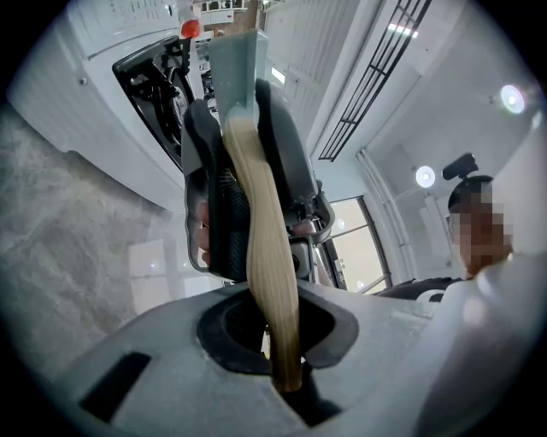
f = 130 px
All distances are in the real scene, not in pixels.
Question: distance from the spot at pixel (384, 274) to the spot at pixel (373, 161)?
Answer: roughly 355.3 cm

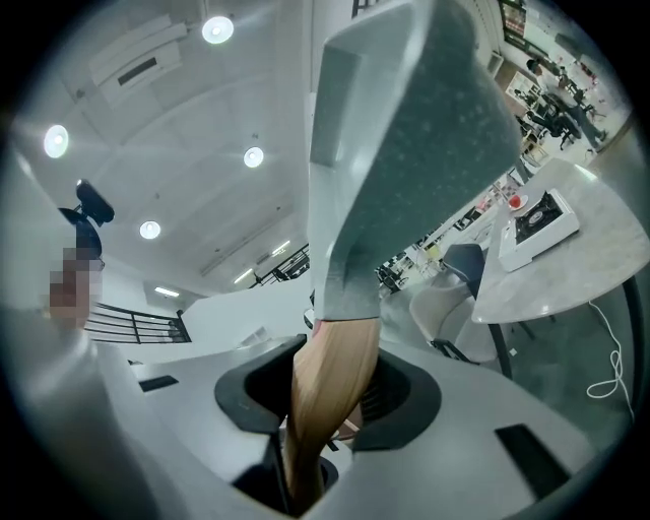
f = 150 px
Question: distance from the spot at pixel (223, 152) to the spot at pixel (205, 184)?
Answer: roughly 93.8 cm

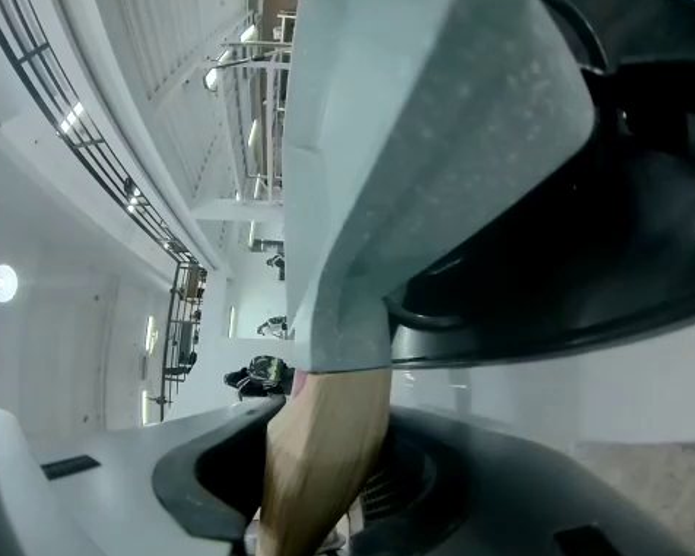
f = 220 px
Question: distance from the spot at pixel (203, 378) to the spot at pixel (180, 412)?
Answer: roughly 64.5 cm

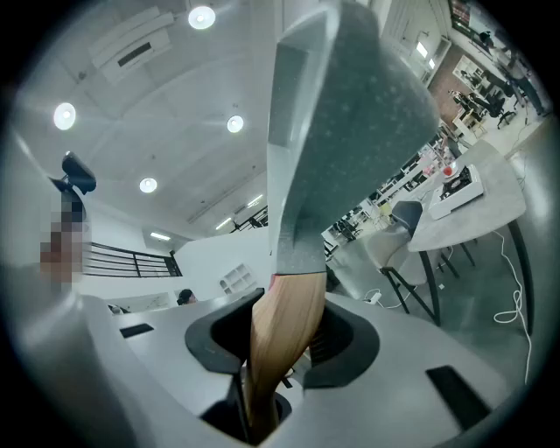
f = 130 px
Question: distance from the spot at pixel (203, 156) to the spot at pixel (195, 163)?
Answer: roughly 35.8 cm

